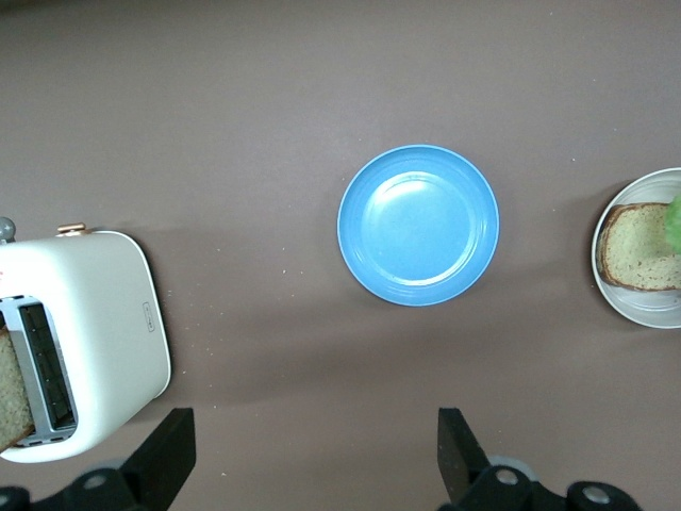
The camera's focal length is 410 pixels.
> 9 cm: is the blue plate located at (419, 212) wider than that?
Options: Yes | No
Yes
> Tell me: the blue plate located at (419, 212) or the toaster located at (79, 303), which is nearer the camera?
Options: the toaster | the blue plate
the toaster
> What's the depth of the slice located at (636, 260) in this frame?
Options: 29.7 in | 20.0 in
20.0 in
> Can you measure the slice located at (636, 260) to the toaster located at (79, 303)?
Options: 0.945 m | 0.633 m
0.633 m
